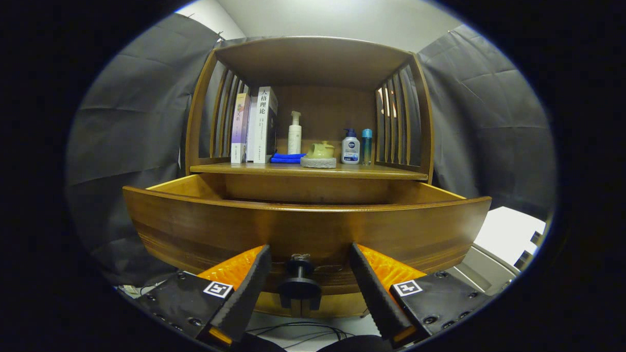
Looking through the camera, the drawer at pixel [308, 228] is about 136 millimetres away.
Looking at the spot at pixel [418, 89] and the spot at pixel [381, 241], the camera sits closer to the spot at pixel [381, 241].
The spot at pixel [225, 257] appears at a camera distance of 140 millimetres.
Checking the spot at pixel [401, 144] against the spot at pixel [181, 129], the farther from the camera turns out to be the spot at pixel [181, 129].
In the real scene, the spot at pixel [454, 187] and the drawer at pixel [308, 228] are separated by 1050 millimetres, point to point.
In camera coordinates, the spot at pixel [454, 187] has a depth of 747 millimetres.
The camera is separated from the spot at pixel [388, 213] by 136 millimetres.
